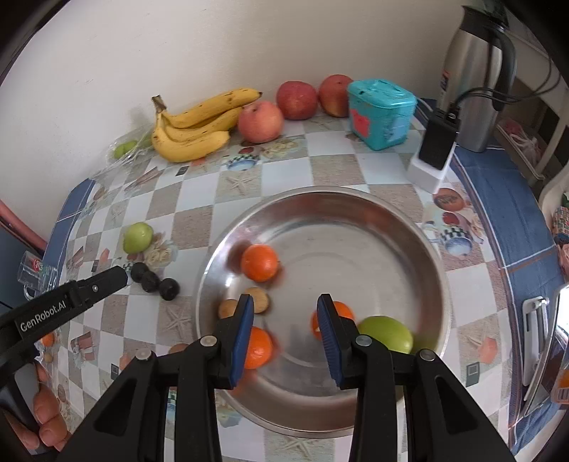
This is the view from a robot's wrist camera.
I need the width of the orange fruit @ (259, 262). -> 3.5 centimetres
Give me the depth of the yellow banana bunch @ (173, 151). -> 32.9 centimetres
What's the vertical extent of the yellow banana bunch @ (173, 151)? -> 5.1 centimetres
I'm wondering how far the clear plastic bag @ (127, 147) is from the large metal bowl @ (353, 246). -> 54.7 centimetres
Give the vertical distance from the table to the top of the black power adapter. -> 9.9 centimetres
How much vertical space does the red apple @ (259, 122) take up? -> 5.8 centimetres
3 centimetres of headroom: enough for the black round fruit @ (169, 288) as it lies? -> Yes
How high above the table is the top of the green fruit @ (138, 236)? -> 3.3 centimetres
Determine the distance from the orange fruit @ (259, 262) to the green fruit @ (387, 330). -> 12.8 centimetres
